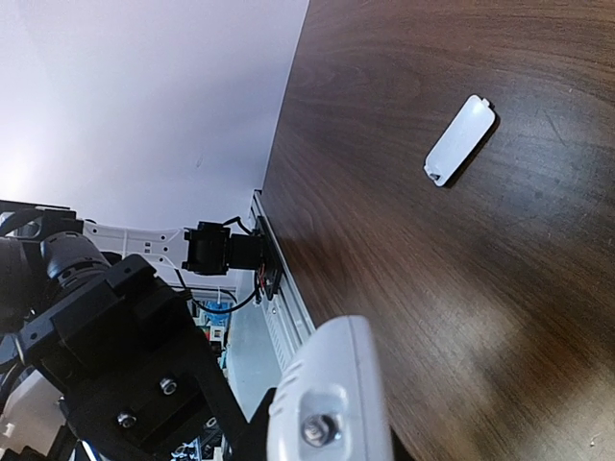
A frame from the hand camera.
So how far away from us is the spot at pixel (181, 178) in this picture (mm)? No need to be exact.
Roughly 679 mm.
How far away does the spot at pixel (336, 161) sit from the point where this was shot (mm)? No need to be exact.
Roughly 354 mm.
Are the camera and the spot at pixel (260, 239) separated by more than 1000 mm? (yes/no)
No.
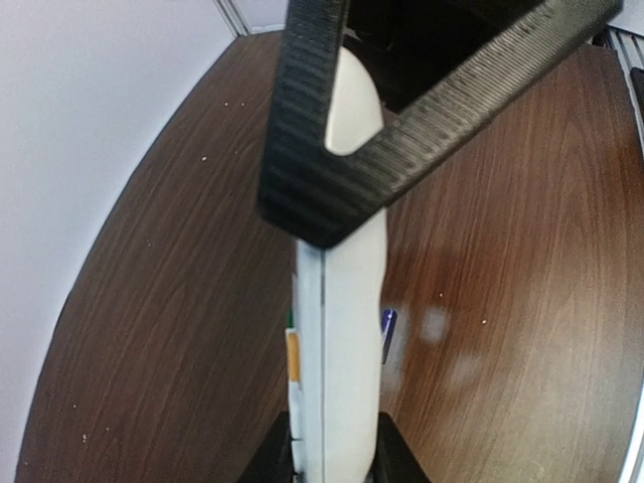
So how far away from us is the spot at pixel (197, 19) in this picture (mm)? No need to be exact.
Roughly 544 mm.
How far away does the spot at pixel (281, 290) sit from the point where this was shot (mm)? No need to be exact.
Roughly 314 mm.
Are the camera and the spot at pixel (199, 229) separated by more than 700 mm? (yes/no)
No.
